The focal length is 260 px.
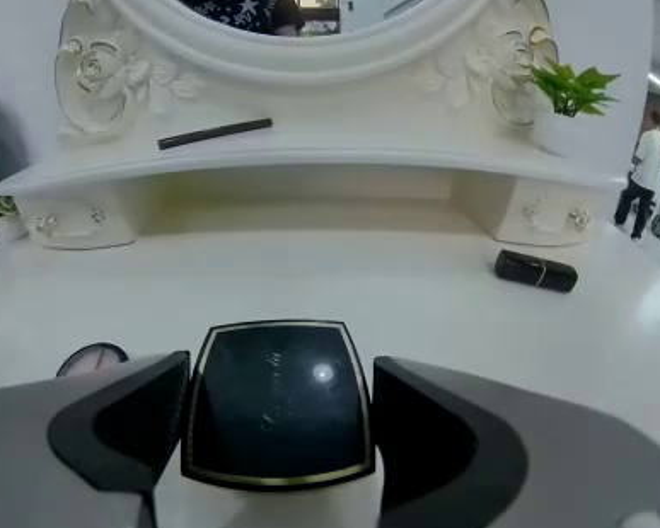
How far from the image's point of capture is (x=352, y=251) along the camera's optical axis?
23.5cm

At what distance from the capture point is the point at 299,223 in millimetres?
268

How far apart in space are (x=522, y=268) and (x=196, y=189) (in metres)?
0.361

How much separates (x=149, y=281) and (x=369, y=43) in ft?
1.020

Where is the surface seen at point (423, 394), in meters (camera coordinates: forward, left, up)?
(0.080, -0.031, -0.042)

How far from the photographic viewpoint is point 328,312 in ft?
0.583

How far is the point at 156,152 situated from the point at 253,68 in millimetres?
133

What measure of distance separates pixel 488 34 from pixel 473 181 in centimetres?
17.3

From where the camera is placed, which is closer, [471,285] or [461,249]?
[471,285]

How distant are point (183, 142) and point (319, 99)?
0.156 meters

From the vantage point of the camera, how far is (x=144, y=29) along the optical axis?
161 mm

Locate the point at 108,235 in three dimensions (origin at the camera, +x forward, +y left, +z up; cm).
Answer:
(20.3, 22.4, 2.4)

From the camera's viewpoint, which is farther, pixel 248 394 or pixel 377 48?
pixel 377 48

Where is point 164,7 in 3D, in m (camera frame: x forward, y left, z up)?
(0.151, 0.158, 0.261)

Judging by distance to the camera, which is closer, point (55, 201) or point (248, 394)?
point (248, 394)

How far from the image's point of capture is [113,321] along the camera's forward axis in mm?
148

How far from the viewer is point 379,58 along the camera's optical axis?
0.219 m

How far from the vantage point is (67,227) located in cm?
18.3

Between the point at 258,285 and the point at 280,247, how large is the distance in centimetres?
5.2

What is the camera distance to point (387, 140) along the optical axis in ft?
0.684

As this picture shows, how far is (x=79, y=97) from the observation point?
191 mm
